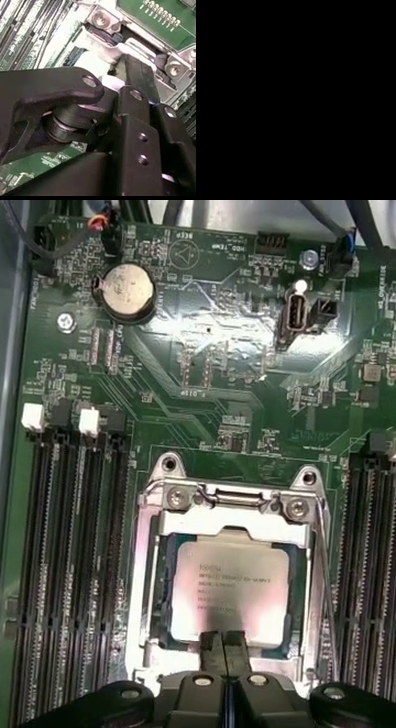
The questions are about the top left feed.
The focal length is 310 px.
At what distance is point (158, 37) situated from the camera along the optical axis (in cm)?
16.0

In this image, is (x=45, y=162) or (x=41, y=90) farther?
(x=45, y=162)

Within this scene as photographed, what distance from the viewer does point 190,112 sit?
7.10 inches

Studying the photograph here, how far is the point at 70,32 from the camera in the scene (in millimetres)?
160

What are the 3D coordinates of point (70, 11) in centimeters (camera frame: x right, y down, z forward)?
(-1.3, -4.3, 15.4)

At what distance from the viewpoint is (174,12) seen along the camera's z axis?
15.3cm

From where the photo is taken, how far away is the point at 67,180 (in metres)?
0.08

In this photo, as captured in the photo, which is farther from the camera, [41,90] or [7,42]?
[7,42]

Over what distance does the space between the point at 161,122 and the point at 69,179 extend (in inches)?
2.11

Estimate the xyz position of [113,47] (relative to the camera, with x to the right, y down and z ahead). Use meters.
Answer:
(0.008, -0.025, 0.154)

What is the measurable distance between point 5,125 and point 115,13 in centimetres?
9.4

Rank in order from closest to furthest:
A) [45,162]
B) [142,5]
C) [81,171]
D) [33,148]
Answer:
[81,171], [33,148], [142,5], [45,162]

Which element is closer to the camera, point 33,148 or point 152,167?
point 152,167

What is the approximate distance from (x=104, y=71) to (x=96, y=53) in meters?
0.01

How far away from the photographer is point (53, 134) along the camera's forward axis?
4.47 inches

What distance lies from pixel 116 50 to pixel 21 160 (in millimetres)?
103

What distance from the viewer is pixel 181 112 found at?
18.0 centimetres

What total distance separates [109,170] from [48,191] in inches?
0.78

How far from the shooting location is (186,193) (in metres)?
0.09

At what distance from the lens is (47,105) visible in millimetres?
100

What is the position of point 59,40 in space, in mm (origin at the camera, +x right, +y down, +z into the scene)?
(-20, -30, 162)

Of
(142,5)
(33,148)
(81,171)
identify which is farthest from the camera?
(142,5)
